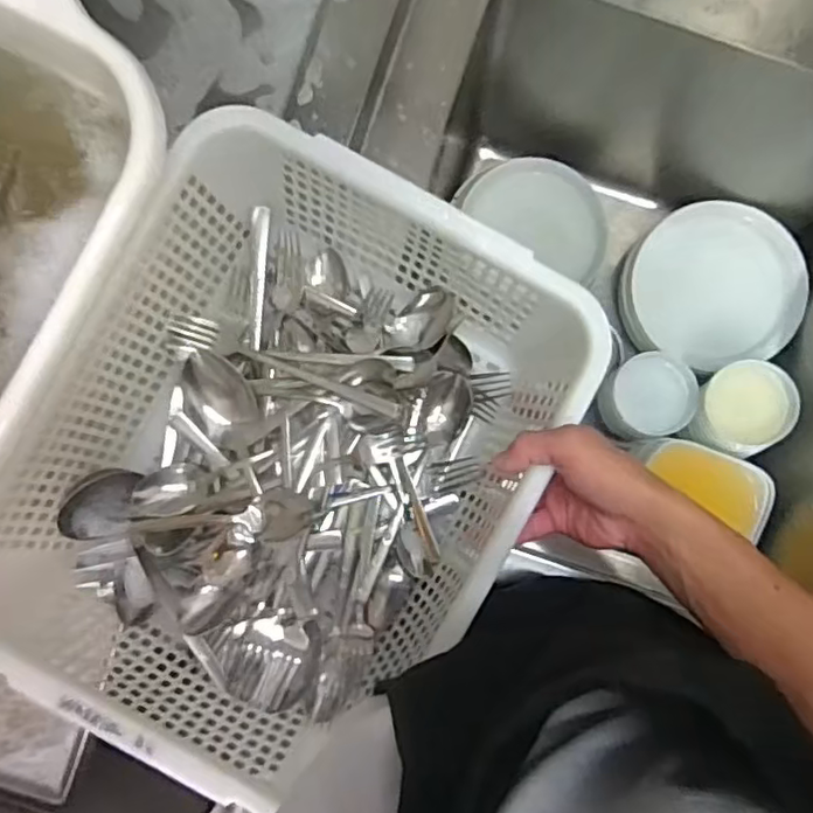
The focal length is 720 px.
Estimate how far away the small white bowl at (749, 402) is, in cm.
86.2
